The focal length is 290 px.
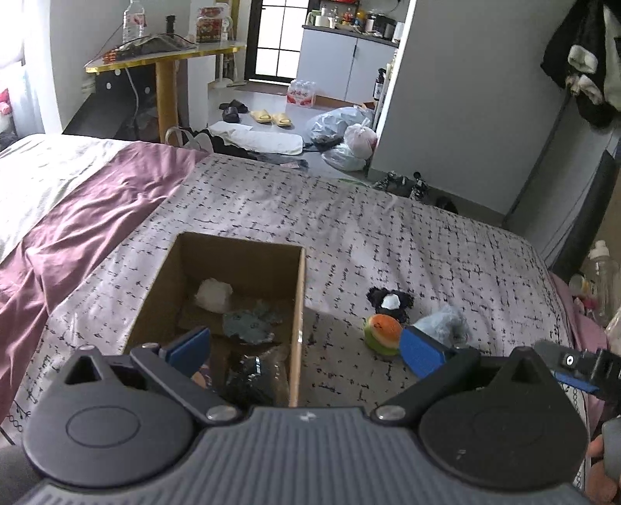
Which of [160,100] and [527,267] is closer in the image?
[527,267]

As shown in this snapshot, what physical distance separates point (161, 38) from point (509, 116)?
1508mm

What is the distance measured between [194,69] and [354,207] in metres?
1.436

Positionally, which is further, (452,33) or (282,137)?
(282,137)

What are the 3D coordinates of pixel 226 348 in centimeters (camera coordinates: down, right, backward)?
(9.9, -8.9, -30.3)

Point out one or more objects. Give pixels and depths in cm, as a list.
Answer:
- black-and-white plush [390, 301]: 37.7 cm
- yellow-edged table [163, 58]: 53.6 cm
- grey-blue cloth [250, 321]: 30.6 cm
- mauve blanket [78, 218]: 42.8 cm
- open cardboard box [299, 295]: 27.0 cm
- fluffy blue-grey plush [446, 321]: 30.4 cm

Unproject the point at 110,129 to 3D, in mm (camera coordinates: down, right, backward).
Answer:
(-537, -808, -901)

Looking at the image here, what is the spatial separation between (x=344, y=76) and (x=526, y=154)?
5.396 ft

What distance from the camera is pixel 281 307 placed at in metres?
0.350

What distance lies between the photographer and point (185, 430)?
51mm

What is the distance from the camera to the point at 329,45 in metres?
1.931

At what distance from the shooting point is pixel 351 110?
59.36 inches

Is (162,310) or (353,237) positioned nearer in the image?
(162,310)

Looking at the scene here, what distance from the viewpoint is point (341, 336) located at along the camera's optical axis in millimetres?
344

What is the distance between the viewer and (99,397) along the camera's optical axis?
54mm

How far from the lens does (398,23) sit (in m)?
1.764

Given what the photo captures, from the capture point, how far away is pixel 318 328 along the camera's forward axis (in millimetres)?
350

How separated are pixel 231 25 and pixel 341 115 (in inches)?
76.44
